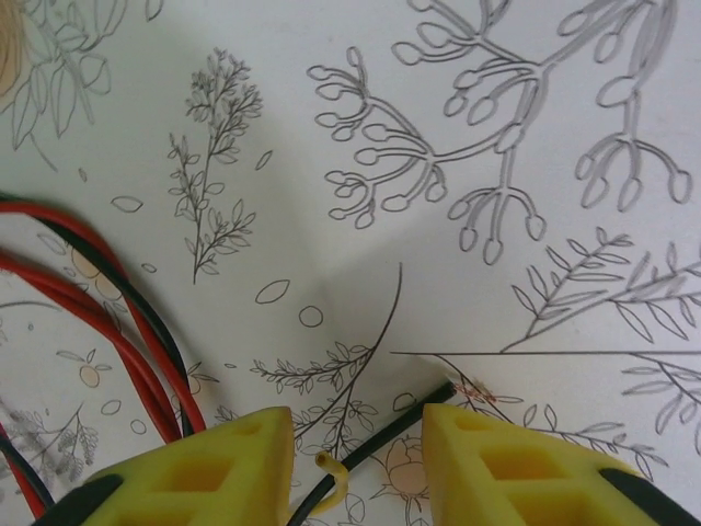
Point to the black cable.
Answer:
[383,437]

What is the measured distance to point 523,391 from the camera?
0.093m

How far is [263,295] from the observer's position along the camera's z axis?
10.6 centimetres

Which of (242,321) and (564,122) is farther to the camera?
(242,321)

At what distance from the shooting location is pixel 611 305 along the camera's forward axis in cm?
8.1

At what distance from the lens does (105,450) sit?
147mm

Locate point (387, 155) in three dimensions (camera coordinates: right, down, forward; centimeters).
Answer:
(0.7, -2.2, 8.6)

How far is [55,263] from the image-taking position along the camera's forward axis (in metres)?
0.126

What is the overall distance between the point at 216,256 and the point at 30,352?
0.089 metres

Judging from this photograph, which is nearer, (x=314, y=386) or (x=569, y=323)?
(x=569, y=323)

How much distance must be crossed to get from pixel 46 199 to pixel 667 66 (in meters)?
0.147

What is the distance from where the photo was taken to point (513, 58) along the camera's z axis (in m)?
0.074

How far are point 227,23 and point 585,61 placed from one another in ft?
0.226

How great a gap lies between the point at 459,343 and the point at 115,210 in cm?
9.3

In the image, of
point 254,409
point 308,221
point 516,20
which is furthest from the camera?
point 254,409

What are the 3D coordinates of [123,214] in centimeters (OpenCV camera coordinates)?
(-6.1, -1.3, 11.2)

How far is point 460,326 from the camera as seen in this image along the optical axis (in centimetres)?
9.2

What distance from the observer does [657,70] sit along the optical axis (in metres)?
0.068
